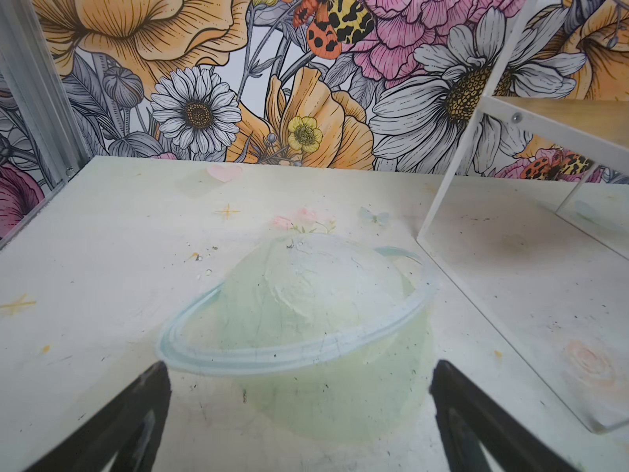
> How far is point <265, 365> from me, looking through this camera? In centimetres, please. Answer in a sentence.
It's 20.2 centimetres away.
> Is it the case that point <214, 402> is closer to the camera than point <530, 362>?
Yes.
> distance camera point <355, 48>
In centimetres, please. Answer in a sentence.
The camera is 37.1 centimetres from point <355, 48>.
> In this picture, how far from the camera is point <521, 295>? In centimetres, please. Answer in a sentence.
I'd say 29.9 centimetres.
> Let me know the depth of point <74, 271>. In centimetres, please. Answer in a sentence.
The camera is 23.2 centimetres from point <74, 271>.
> Can you tell how far point <54, 148> is from the camera? In centimetres, please. Answer in a sentence.
Point <54, 148> sits about 35.2 centimetres away.
